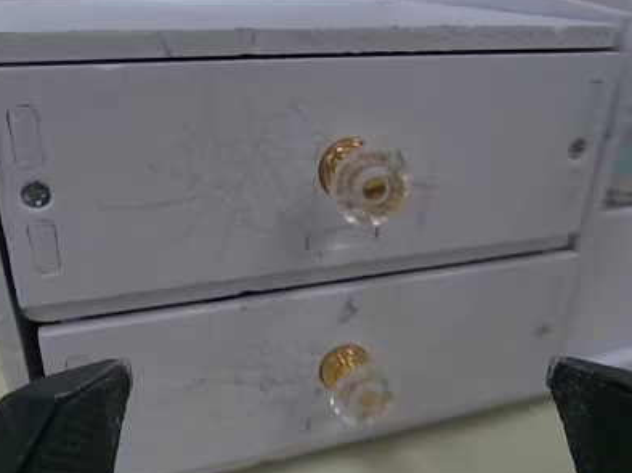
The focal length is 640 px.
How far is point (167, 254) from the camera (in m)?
0.138
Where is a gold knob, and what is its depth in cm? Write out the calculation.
Position in the image: (366, 178)
Edges: (319, 169), (404, 197)
Size in pixels = sqrt((404 - 319)**2 + (197 - 169)**2) = 89 px
Actual size ~ 2.0 cm
Distance from the camera = focal length * actual size / size in pixels = 640 * 2.0 / 89 = 14.4 cm
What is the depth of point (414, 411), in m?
0.187
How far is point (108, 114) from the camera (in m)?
0.121
